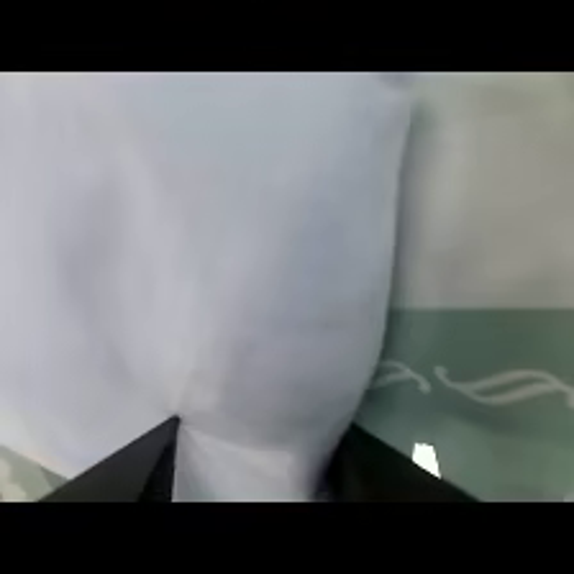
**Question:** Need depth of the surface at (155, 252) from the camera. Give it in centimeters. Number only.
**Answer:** 18.5

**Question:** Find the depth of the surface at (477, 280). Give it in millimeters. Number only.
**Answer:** 129

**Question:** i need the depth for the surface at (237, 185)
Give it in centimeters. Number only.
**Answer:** 15.9

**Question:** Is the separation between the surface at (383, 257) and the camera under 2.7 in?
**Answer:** No.

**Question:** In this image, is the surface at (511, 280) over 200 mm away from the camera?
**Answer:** No.

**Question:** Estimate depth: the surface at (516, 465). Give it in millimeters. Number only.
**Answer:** 141

